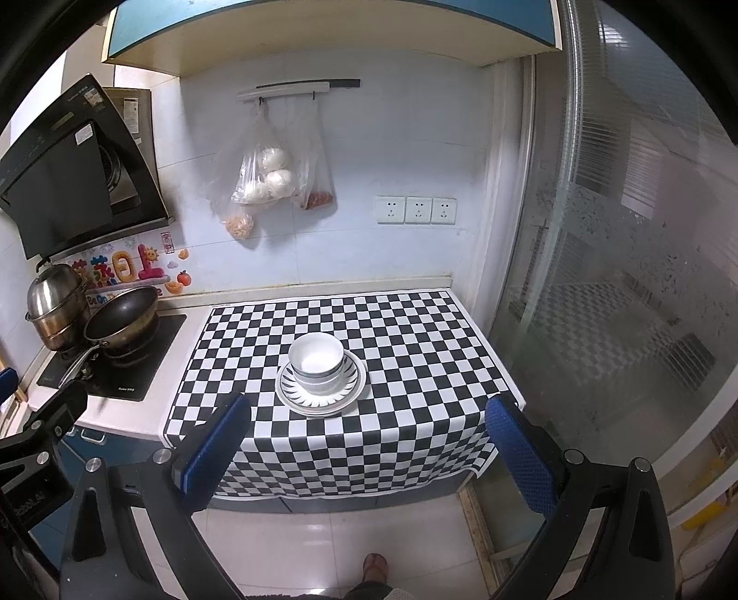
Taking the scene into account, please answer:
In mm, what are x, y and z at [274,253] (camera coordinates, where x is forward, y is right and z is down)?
(938, -322, -205)

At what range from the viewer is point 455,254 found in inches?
40.12

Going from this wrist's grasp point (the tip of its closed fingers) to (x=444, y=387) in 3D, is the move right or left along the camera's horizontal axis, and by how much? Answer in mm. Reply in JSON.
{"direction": "right", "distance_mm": 200}

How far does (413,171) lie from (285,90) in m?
0.48

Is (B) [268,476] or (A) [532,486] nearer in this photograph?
(A) [532,486]

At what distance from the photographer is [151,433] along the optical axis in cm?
52.8

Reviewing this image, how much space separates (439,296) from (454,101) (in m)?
0.71

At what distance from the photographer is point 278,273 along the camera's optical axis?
0.99 metres

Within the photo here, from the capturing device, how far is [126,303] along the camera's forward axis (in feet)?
2.67

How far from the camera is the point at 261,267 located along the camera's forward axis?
0.97 meters

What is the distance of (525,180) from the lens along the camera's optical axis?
699 millimetres

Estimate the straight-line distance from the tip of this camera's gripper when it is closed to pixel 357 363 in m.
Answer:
0.58

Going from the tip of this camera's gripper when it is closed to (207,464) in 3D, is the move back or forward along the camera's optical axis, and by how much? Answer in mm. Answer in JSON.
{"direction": "back", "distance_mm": 57}

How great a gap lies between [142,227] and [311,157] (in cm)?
63.5

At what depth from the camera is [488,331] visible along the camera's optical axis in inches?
40.93

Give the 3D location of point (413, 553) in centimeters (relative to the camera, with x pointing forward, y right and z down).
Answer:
(91.1, 20.5, 106.5)

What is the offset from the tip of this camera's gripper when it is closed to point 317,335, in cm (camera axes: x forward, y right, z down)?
(52.8, -11.7, 1.7)

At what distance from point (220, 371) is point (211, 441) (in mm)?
757

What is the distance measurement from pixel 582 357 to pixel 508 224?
0.47m

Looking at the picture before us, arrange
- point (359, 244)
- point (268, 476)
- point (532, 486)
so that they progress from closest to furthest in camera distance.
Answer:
1. point (532, 486)
2. point (268, 476)
3. point (359, 244)

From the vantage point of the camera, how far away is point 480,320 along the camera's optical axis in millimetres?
1025

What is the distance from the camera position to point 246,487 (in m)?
0.69

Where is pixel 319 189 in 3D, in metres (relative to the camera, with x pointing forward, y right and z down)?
(0.800, -0.145, -0.370)

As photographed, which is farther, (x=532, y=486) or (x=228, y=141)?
(x=228, y=141)

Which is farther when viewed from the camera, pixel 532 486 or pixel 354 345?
pixel 354 345

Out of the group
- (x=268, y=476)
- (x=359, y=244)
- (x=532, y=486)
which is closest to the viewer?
(x=532, y=486)

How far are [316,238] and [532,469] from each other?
0.93 metres
